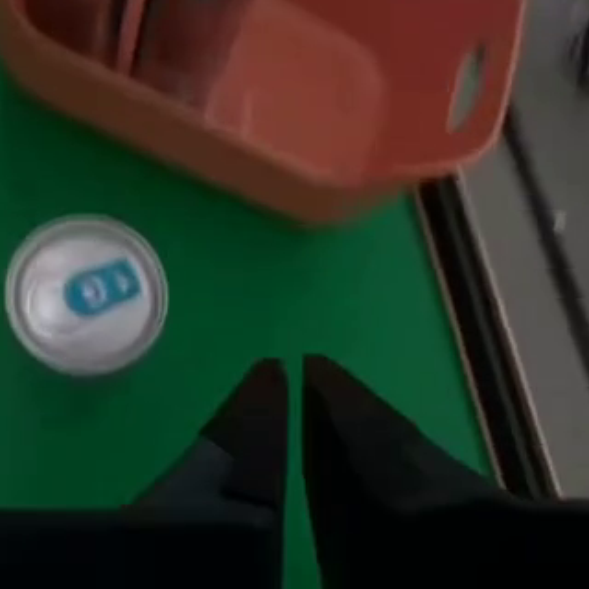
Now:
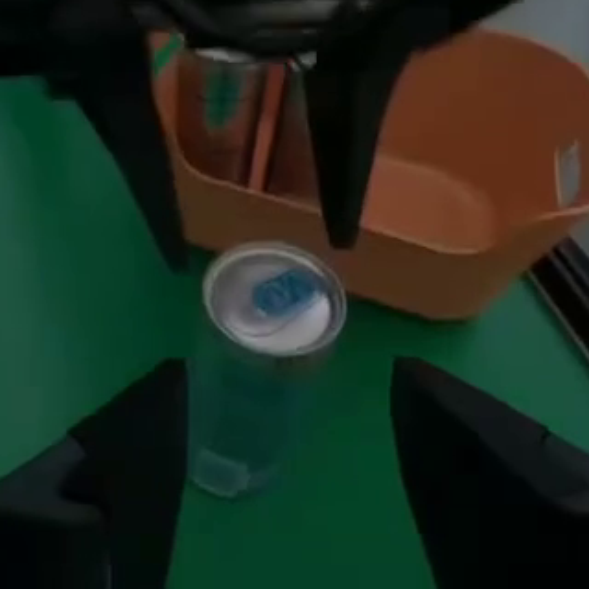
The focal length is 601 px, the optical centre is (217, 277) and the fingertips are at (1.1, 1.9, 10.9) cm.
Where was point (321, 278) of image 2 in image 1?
[147, 268]
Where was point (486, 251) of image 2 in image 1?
[355, 187]
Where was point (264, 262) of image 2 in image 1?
[78, 240]
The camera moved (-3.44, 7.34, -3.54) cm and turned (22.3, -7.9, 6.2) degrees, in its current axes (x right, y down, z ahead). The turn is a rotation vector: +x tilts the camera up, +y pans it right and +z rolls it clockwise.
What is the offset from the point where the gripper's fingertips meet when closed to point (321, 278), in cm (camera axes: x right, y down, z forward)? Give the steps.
In image 1: (147, 268)
Lens distortion: small
Without the rotation = (147, 268) rotated by (-22.3, 7.9, -6.2) degrees = (242, 516)
Disparity in y = 516 - 278 = 238 px
Pixels from centre = 516 - 277 = 239 px
Depth = (focal length · move down - pixels from centre · move ahead) / disparity = (601 · 7.34 - 239 · (-3.54)) / 238 = (4411.34 - (-846.06)) / 238 = 5257.4 / 238 = 22.1 cm
Right of the camera = (x - centre x) · depth / focal length = (321 - 217) · 22.1 / 601 = 3.8 cm
Down from the camera = (y - centre y) · depth / focal length = (278 - 277) · 22.1 / 601 = 0.0 cm
From the fingertips = (right, down, depth) - fingertips = (3.8, 0.0, 22.1) - (1.1, 1.9, 10.9) = (2.7, -1.9, 11.2) cm
Is that point where the fingertips would close? no
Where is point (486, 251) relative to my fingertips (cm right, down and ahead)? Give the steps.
In image 1: (355, 187)
Lens distortion: small
Without the rotation = (355, 187) rotated by (-22.3, 7.9, -6.2) degrees = (451, 405)
Disparity in y = 405 - 251 = 154 px
Pixels from centre = 405 - 277 = 128 px
Depth = (focal length · move down - pixels from centre · move ahead) / disparity = (601 · 7.34 - 128 · (-3.54)) / 154 = (4411.34 - (-453.12)) / 154 = 4864.46 / 154 = 31.6 cm
Right of the camera = (x - centre x) · depth / focal length = (486 - 217) · 31.6 / 601 = 14.1 cm
Down from the camera = (y - centre y) · depth / focal length = (251 - 277) · 31.6 / 601 = -1.4 cm
From the fingertips = (right, down, depth) - fingertips = (14.1, -1.4, 31.6) - (1.1, 1.9, 10.9) = (13.0, -3.3, 20.7) cm
Is that point where the fingertips would close? no
